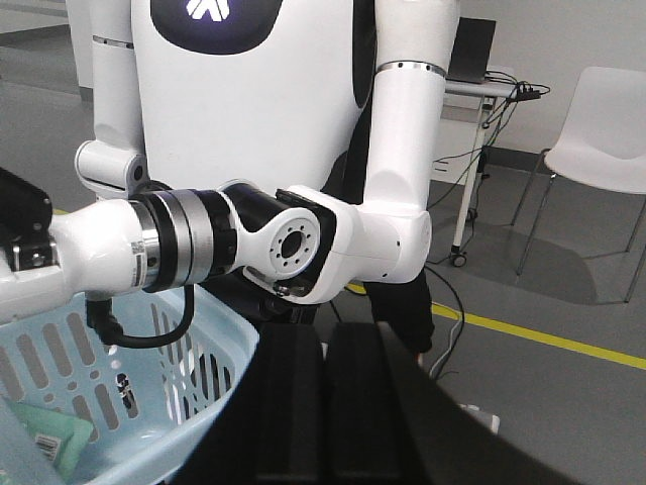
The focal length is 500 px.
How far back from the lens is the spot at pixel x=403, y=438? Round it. approximately 8 cm
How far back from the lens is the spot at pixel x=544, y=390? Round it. approximately 142 cm
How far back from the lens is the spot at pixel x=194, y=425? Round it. approximately 34 cm
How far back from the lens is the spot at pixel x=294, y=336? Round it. approximately 11 cm
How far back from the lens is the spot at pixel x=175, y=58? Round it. approximately 57 cm
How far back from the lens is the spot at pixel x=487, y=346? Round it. approximately 156 cm
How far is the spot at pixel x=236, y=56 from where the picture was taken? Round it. approximately 54 cm
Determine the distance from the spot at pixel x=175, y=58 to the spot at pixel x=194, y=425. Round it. approximately 40 cm
